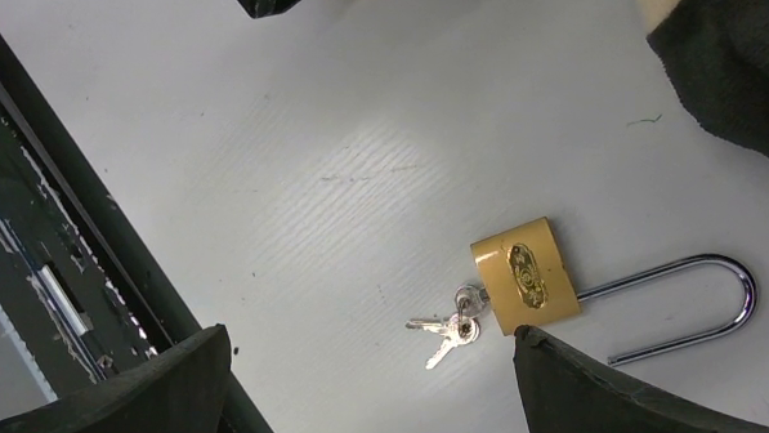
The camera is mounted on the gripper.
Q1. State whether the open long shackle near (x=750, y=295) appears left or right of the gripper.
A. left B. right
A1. B

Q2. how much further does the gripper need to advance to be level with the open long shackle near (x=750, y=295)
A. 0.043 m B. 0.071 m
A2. B

